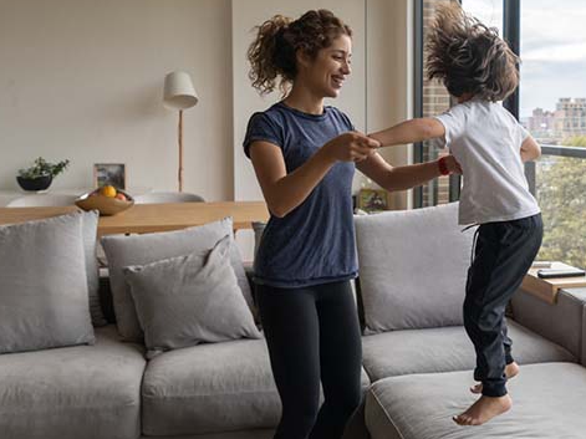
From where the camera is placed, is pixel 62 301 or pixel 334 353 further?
pixel 62 301

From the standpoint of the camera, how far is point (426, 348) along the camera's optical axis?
276 cm

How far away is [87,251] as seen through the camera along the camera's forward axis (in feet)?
10.3

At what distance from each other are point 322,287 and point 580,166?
211cm

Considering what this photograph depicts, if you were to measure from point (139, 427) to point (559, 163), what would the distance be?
238cm

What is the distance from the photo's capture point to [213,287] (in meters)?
2.88

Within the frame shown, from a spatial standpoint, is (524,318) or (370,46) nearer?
(524,318)

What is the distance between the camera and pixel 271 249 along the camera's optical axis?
6.14ft

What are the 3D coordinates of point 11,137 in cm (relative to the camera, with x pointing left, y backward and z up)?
(232, -611, 68)

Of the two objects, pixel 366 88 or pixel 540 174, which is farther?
pixel 366 88

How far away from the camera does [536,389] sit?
7.50 feet

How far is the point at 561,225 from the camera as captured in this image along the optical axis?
12.2ft

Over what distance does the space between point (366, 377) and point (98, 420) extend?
908 millimetres

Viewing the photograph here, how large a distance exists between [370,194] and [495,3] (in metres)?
1.92

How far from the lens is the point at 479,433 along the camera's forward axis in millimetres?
1982

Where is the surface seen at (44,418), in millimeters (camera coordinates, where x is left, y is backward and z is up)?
(805, -2397, -644)

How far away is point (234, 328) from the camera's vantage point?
285 centimetres

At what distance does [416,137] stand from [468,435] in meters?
0.84

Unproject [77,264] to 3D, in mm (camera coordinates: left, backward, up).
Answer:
(855, -2948, -178)

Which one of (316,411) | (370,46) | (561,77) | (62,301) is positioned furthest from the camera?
(370,46)

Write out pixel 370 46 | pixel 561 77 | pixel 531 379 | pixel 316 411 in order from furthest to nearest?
pixel 370 46
pixel 561 77
pixel 531 379
pixel 316 411

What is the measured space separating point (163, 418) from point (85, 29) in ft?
14.6

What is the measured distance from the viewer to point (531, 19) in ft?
13.1
